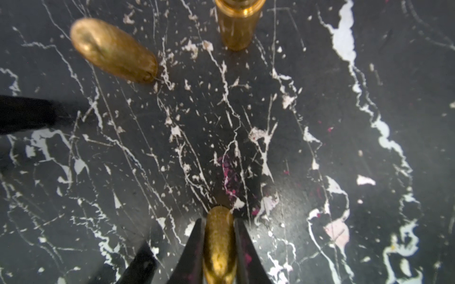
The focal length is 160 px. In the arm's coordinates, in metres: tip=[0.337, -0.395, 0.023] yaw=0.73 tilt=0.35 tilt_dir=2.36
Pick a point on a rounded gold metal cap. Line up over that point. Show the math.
Rounded gold metal cap: pixel (219, 245)
Where the gripper would land: (222, 228)
Error right in the picture ≈ -0.001 m
Error up in the picture ≈ 0.006 m, ignoring height (the point only appears below the landing spot because of the viewpoint)
Picture right, in the arm's axes = (cos(yaw), sin(yaw)) = (cos(0.73), sin(0.73)) = (0.745, 0.667)
Picture up, in the arm's axes = (-sin(yaw), cos(yaw)) = (-0.667, 0.745)
Move = error right × picture right + error up × picture up = -0.001 × (0.745, 0.667) + 0.006 × (-0.667, 0.745) = (-0.005, 0.004) m
Goal = tip + move = (0.337, -0.395) + (-0.005, 0.004) = (0.332, -0.391) m
Distance to move = √((-0.005)² + 0.004²) = 0.006 m
Lined up before the move (within 0.02 m)? 0.006 < 0.02, so yes
